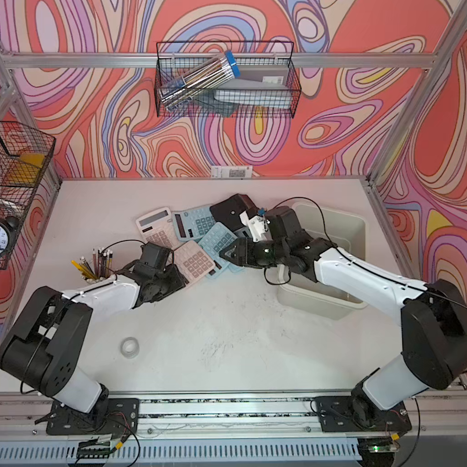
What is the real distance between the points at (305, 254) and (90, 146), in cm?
83.9
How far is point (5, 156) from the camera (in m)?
0.91
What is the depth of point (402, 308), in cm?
46.3
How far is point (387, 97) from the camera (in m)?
1.03
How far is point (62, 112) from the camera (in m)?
1.06
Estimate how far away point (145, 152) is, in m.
1.18
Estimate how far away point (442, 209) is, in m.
0.91
